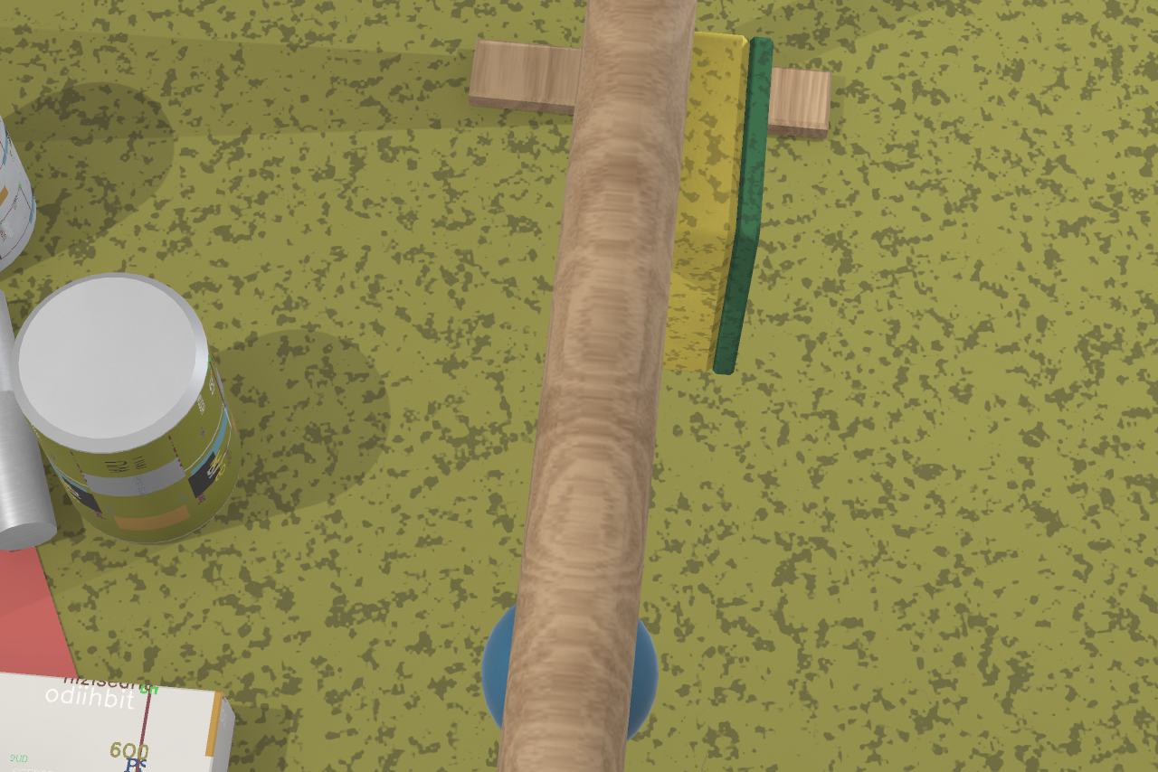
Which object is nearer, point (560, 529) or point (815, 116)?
point (560, 529)

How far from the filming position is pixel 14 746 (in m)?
0.87

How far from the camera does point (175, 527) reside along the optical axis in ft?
3.04

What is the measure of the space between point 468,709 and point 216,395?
16.2 cm

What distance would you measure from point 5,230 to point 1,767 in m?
0.23

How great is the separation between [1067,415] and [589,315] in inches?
19.19

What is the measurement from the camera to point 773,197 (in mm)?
1009

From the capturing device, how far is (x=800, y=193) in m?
1.01

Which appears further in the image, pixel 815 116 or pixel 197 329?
pixel 815 116

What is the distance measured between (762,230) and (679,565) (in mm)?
160

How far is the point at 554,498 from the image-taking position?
1.680 feet

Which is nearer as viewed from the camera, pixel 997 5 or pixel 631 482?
pixel 631 482

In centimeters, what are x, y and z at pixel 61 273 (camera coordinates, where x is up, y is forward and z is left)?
(4.9, 99.0, 22.4)

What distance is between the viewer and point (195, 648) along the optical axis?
925mm

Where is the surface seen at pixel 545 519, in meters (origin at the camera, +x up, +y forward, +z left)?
(-0.030, 0.511, 0.008)

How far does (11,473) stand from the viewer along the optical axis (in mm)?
923

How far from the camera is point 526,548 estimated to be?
51.3cm
